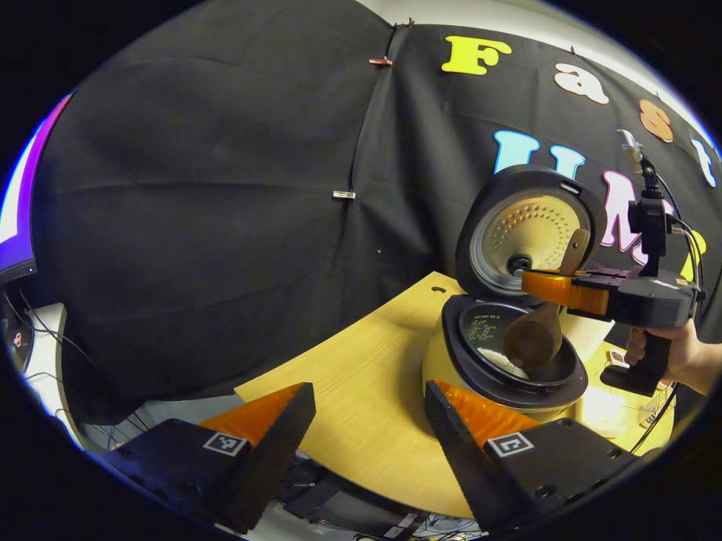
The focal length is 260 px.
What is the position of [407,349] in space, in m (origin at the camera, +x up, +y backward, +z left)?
(-0.180, -0.472, -0.091)

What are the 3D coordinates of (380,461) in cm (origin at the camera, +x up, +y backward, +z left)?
(-27.5, -22.8, -2.1)

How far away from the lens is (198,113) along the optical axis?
0.390 m

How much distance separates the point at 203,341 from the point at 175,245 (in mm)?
359

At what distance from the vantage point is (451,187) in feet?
2.677

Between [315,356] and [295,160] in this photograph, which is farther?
[295,160]

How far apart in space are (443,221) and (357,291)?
0.482m

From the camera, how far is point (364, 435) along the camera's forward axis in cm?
27.0

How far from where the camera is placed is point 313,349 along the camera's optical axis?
0.431m

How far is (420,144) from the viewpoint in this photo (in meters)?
0.829

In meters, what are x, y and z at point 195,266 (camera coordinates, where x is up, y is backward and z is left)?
(0.013, -0.575, 0.451)

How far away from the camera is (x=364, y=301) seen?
1.069 metres

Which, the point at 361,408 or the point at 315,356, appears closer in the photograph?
the point at 361,408

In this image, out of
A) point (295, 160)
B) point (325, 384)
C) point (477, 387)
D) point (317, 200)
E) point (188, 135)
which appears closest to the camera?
point (477, 387)

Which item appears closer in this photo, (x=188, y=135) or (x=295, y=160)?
(x=188, y=135)

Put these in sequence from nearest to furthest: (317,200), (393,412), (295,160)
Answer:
1. (393,412)
2. (295,160)
3. (317,200)

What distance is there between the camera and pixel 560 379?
0.229 m

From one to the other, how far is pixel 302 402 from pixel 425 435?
266 mm

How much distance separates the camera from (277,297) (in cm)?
86.5

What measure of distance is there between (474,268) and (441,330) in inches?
5.10

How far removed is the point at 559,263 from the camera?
0.320 metres

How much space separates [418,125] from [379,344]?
895 mm

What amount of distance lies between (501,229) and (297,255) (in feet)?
2.305
